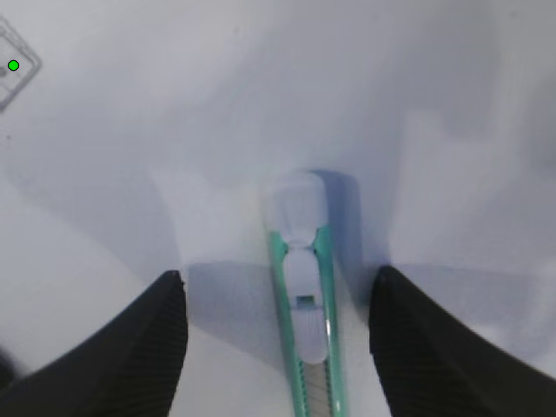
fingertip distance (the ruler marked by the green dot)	0.09 metres
